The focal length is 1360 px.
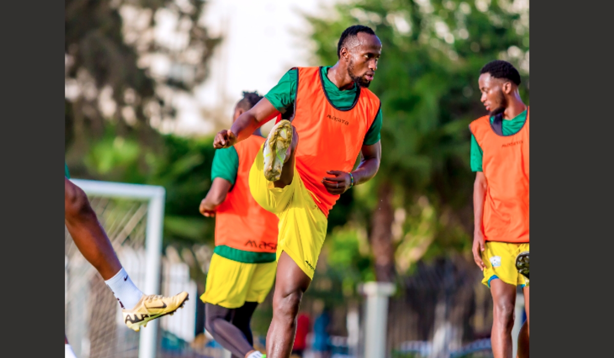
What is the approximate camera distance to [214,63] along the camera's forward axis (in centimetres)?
4297

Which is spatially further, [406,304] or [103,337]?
[406,304]

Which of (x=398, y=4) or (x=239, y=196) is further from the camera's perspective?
(x=398, y=4)

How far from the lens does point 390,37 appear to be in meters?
34.6

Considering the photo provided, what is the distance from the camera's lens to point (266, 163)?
777 cm

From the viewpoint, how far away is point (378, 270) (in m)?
35.4

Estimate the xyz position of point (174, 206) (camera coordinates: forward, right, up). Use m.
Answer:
(35.75, -3.48, -0.72)

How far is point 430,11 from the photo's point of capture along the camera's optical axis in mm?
35250

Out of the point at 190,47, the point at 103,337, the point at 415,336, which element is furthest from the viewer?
the point at 190,47

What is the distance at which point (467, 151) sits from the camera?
114 feet

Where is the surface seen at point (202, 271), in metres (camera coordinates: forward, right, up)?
(32.22, -2.47, -2.19)

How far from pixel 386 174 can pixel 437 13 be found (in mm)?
4544

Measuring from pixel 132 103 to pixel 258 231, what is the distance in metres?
27.0

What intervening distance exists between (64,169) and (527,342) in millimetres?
3730

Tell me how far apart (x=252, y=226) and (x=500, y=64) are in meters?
2.41

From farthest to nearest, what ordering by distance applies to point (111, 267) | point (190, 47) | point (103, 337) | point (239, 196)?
point (190, 47)
point (103, 337)
point (239, 196)
point (111, 267)

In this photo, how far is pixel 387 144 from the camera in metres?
35.6

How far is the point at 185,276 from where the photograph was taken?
2828 cm

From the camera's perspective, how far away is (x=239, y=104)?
11.4 metres

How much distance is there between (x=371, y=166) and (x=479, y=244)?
139 cm

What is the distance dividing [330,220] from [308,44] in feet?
18.7

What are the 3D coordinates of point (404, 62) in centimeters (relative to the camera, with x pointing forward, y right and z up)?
(3500, 251, 300)

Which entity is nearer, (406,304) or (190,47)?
(406,304)
